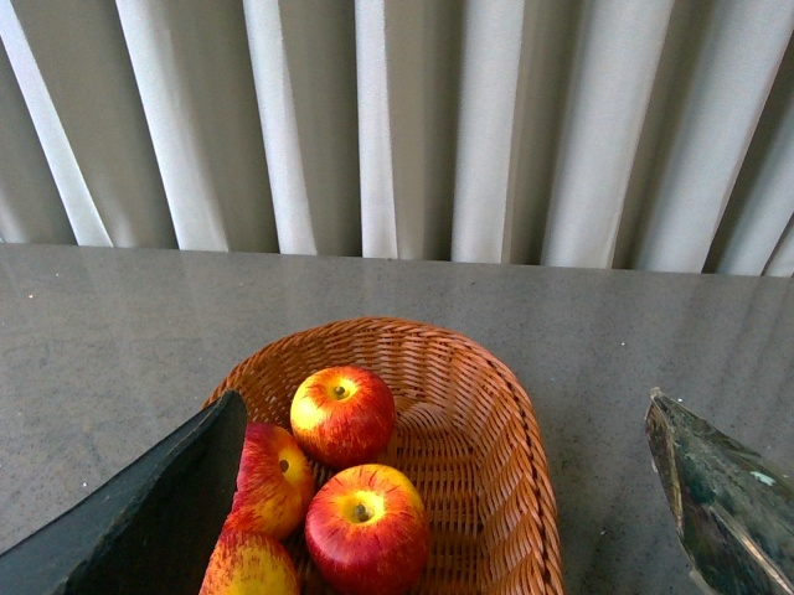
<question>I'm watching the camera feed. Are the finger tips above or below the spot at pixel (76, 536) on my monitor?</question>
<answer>The finger tips appear above the spot at pixel (76, 536) in the picture.</answer>
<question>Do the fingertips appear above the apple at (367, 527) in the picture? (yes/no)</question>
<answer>Yes.</answer>
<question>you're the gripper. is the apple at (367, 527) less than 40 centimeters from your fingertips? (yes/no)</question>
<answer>yes</answer>
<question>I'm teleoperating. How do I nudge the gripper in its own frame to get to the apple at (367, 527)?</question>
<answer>The gripper should go 0.023 meters to the left, 0.161 meters down and 0.088 meters forward.</answer>
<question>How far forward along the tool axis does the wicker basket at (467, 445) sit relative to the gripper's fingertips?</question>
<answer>That'd be 0.201 meters.</answer>
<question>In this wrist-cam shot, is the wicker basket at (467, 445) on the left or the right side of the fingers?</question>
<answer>Right, judging by the image.</answer>
